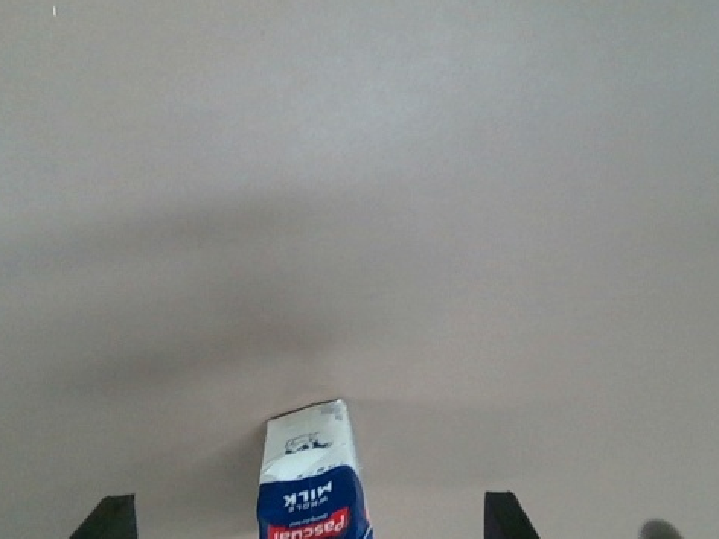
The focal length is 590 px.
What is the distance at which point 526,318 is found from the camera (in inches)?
20.74

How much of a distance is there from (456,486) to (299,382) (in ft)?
0.603

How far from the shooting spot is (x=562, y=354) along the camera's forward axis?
53.7cm

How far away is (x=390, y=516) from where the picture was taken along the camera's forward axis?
55.7 centimetres

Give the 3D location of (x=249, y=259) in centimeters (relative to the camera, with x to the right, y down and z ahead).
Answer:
(-9.3, -0.8, 49.5)

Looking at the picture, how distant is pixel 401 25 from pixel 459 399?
324 mm

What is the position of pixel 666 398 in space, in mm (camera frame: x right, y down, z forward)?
(290, 122, 556)

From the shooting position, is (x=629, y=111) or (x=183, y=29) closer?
(x=183, y=29)

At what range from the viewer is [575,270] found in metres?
0.521

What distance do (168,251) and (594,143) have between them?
36.8 cm

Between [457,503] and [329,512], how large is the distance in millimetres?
223

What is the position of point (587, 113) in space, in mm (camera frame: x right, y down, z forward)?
(188, -129, 494)

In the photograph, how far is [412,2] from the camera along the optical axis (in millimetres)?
464

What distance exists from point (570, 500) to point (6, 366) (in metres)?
0.534

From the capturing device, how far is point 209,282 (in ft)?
1.627

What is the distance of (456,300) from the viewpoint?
518mm

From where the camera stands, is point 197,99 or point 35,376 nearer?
point 197,99

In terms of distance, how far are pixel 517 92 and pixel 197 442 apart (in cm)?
40.9

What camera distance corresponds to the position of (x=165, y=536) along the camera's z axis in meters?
0.542

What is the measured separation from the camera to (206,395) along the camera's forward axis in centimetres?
51.6

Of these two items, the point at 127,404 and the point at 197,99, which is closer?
the point at 197,99
